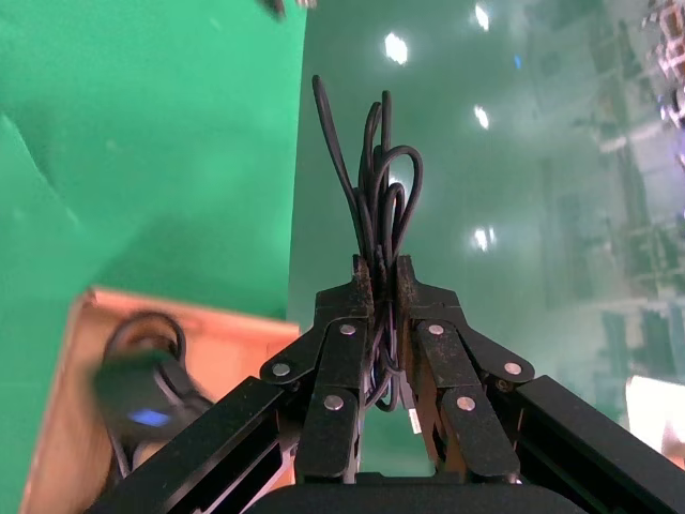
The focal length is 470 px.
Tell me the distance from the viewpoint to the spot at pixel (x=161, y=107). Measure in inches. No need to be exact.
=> 16 in.
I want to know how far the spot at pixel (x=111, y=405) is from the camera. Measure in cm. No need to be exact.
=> It's about 33 cm away.
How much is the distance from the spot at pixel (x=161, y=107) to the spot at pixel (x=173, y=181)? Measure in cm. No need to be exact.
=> About 7 cm.
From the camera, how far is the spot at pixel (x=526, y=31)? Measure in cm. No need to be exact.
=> It's about 273 cm away.
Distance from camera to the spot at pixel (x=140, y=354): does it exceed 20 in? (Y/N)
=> N
